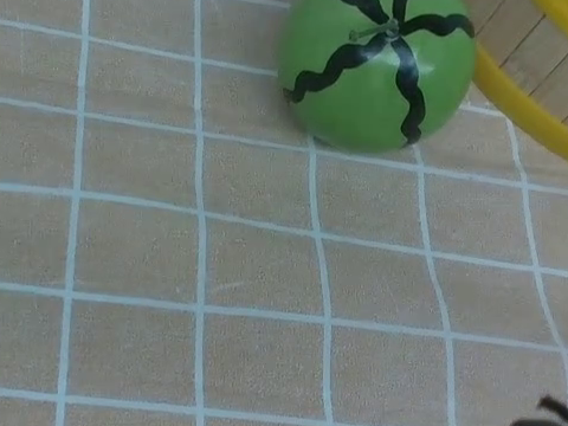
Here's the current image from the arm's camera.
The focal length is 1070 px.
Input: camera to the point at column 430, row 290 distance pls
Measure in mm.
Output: Around 425 mm.
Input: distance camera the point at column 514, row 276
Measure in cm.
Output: Around 44.6 cm.
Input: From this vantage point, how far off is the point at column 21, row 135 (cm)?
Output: Around 39.6 cm.
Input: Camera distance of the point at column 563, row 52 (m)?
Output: Around 0.456 m.
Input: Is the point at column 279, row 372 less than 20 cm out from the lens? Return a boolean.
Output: False
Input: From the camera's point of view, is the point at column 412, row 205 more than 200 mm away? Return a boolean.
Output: True
